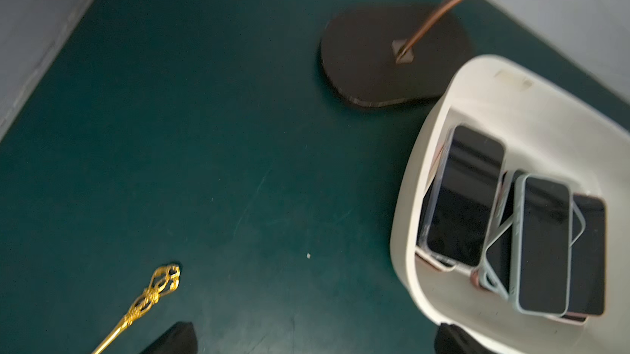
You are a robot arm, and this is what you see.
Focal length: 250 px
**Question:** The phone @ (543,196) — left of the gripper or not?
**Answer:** nope

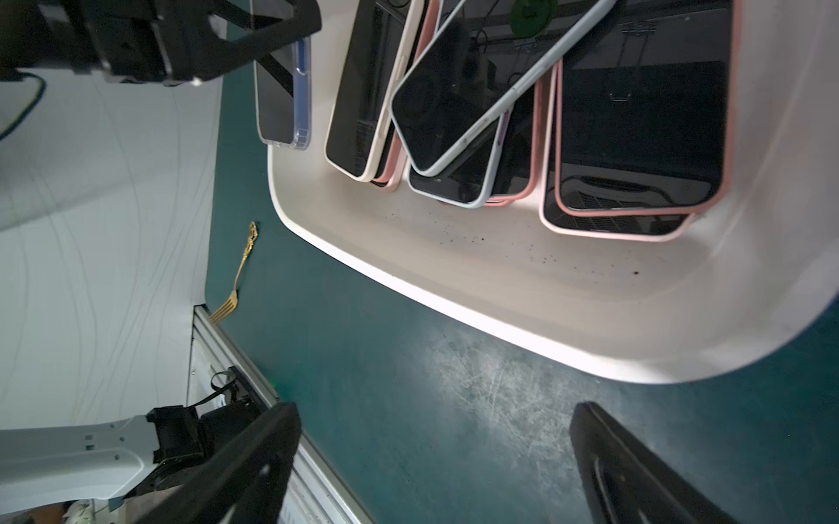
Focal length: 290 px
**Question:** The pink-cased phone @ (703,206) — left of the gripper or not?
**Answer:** nope

